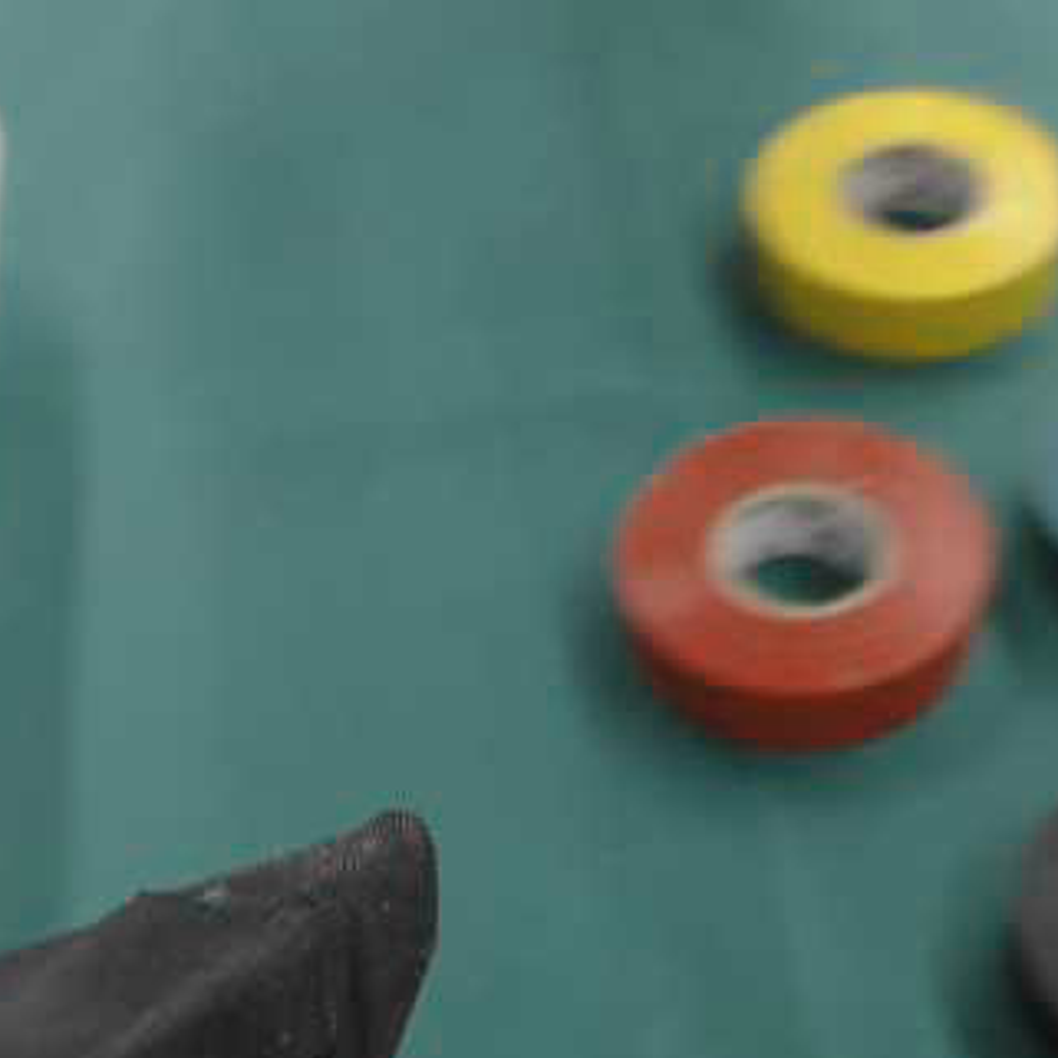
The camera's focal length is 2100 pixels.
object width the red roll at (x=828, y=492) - 2.9 in
